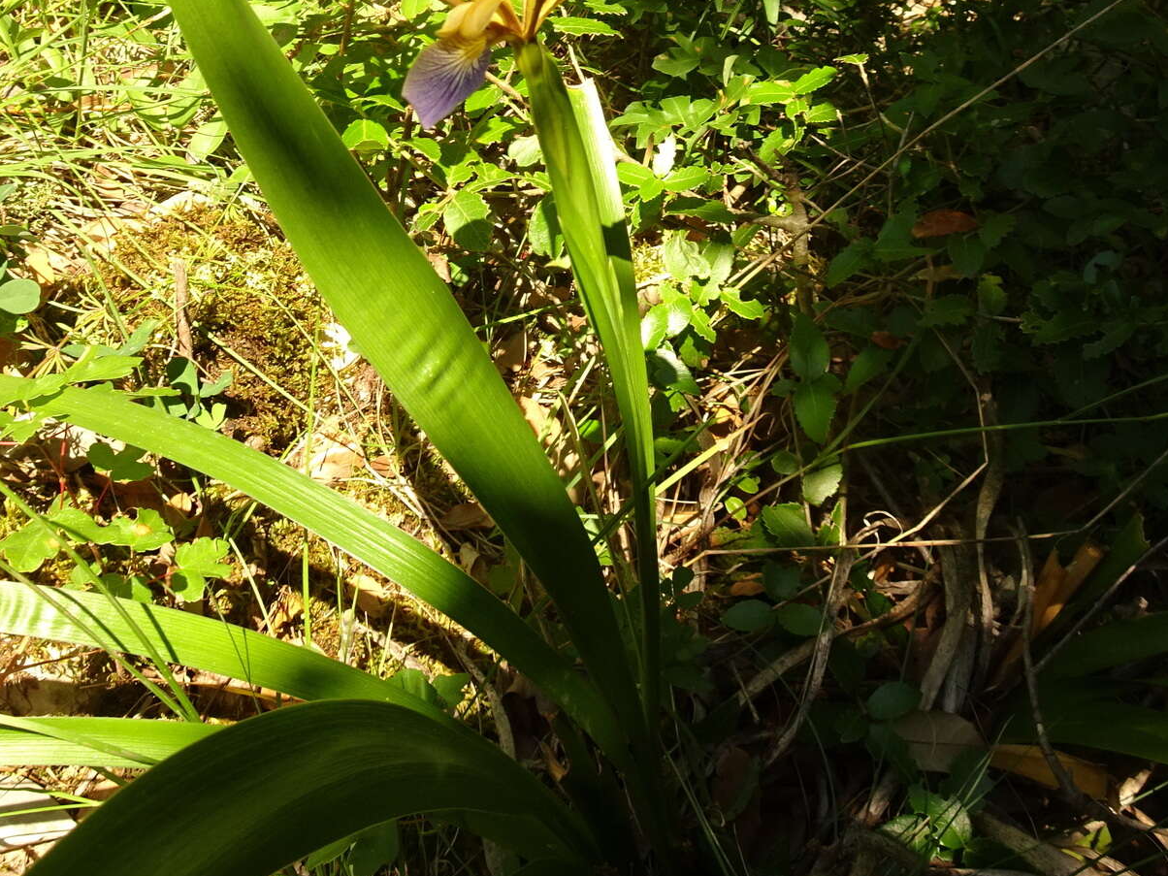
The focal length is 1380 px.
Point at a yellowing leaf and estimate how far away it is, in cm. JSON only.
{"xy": [1047, 778], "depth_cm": 44.4}
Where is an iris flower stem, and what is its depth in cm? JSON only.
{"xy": [610, 323], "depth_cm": 38.0}
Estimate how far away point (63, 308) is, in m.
0.61
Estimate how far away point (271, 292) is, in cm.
61.0
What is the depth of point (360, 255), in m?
0.35
